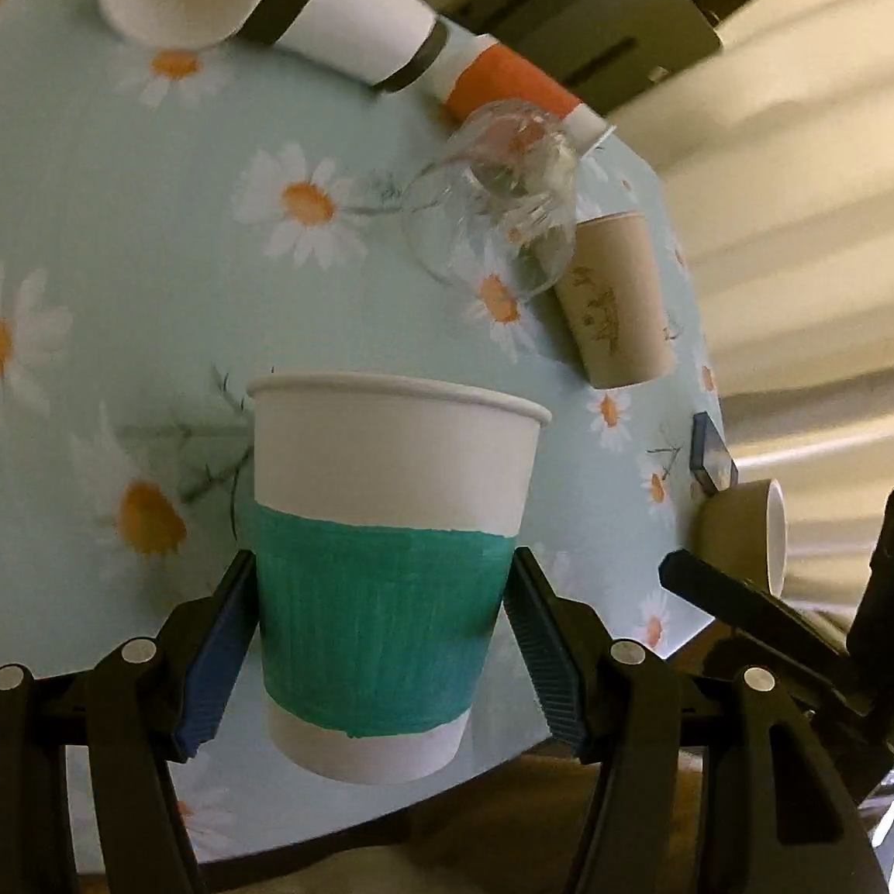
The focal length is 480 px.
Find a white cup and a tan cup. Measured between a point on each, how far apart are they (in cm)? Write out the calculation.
White cup: at (391, 488), depth ≈ 8.6 cm
Tan cup: at (610, 299), depth ≈ 21.6 cm
Gap across the image ≈ 13.7 cm
Depth gap = 21.6 - 8.6 = 13.0 cm
Total distance = sqrt(gap across the image^2 + depth gap^2) = sqrt(13.7^2 + 13.0^2) = 18.9 cm
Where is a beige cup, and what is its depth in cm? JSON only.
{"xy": [740, 537], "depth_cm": 27.8}
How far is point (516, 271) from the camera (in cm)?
24.3
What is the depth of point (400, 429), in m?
0.084
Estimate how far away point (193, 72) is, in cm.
15.4
